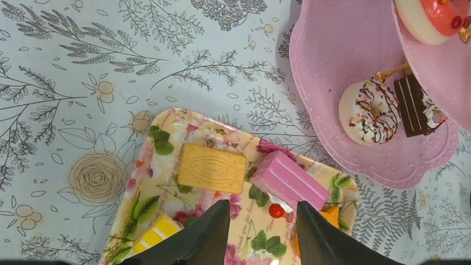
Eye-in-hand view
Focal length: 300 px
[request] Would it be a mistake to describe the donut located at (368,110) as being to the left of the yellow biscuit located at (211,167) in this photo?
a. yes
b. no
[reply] a. yes
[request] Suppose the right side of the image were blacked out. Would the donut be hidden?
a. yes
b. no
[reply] a. yes
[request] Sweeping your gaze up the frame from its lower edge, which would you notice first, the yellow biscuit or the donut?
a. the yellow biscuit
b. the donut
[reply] a. the yellow biscuit
